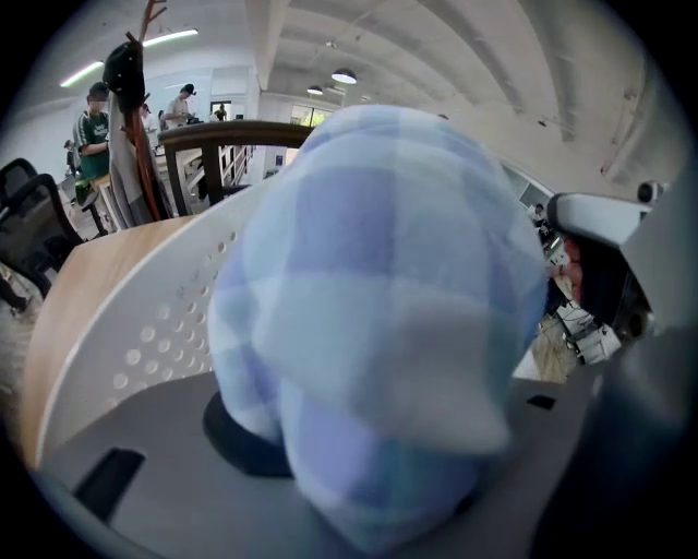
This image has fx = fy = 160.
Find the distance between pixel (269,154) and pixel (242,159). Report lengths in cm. Around 497.5cm, point to point.
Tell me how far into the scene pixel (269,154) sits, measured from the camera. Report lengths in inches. Depth: 210.5in.
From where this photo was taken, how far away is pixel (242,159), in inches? 74.3in or so.
